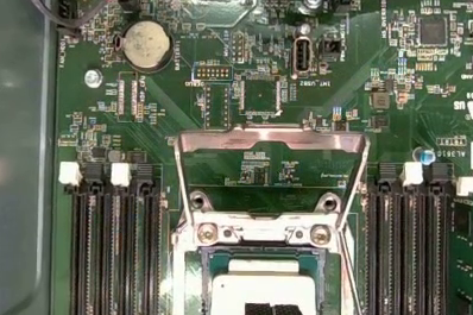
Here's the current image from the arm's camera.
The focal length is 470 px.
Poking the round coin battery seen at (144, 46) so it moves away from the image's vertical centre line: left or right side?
Right.
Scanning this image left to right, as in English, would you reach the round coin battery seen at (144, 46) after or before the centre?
Before.
